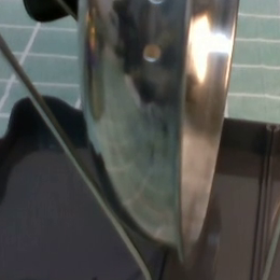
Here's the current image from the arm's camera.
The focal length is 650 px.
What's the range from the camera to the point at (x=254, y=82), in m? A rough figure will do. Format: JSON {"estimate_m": 0.50}
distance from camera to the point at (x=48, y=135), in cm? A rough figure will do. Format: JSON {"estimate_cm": 43}
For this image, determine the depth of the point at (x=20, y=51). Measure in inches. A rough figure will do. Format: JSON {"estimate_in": 20}
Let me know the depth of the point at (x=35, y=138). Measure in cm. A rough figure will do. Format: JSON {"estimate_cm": 43}
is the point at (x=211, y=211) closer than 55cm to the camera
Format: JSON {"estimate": true}
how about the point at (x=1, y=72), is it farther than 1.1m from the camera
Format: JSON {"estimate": false}
